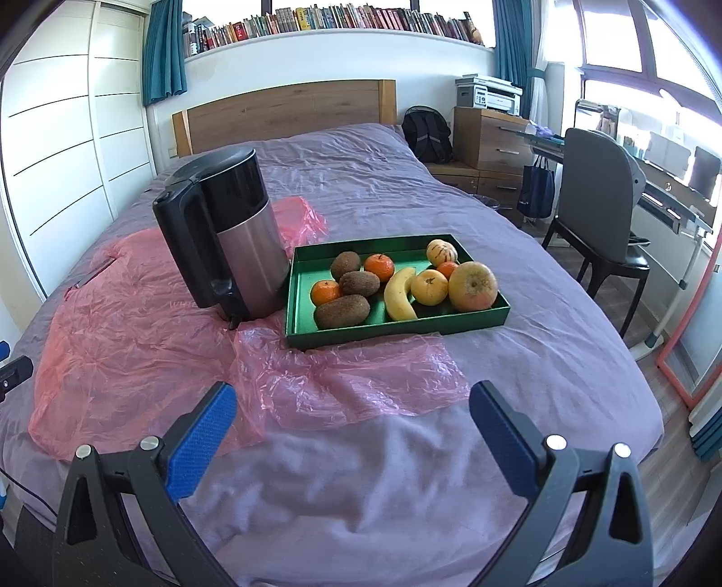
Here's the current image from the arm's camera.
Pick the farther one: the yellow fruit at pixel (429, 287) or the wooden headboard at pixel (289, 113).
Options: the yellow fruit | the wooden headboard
the wooden headboard
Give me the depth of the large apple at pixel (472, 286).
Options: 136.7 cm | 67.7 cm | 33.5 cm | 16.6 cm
33.5 cm
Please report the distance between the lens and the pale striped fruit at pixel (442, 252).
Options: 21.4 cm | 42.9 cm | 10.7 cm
42.9 cm
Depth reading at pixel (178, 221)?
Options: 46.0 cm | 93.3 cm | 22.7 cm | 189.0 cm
22.7 cm
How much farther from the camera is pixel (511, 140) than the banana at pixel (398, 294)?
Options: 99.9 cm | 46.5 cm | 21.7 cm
99.9 cm
